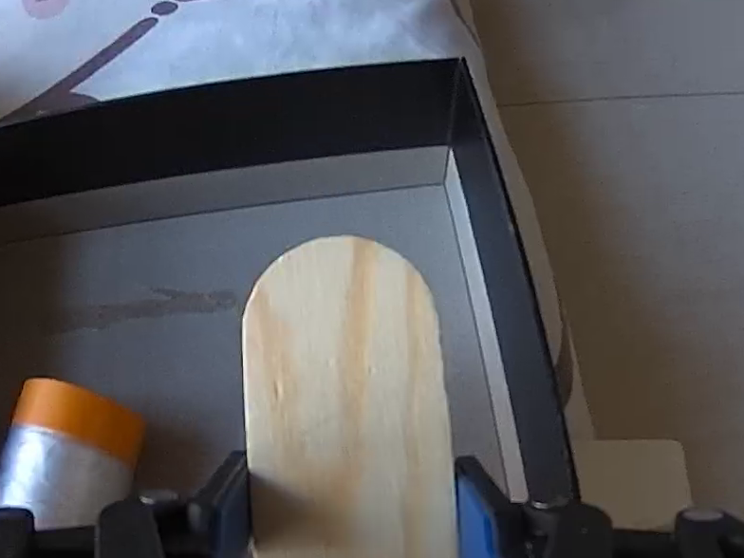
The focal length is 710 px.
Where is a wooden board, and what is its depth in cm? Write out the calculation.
Position in the image: (346, 415)
Edge pixels: (247, 450), (450, 441)
Size in the image = sqrt((450 - 247)**2 + (450 - 441)**2) = 203 px
Real size ~ 3.9 cm
Distance = focal length * real size / size in the image = 710 * 3.9 / 203 = 13.6 cm
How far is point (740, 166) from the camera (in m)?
0.497
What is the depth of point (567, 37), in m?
0.564
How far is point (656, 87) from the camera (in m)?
0.535
